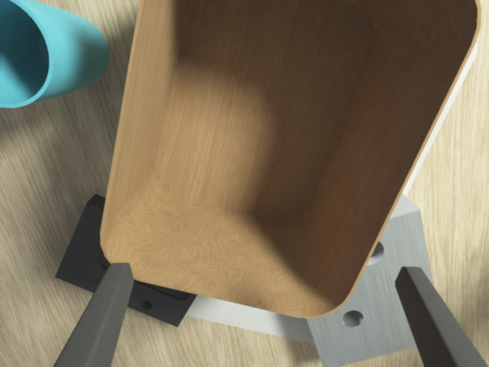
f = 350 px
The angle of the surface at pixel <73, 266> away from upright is 90°.
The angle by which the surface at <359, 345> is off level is 0°.
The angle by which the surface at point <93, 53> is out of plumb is 3°.
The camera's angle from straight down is 21°.
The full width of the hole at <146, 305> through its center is 10 millimeters.
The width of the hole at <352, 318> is 19 millimeters.
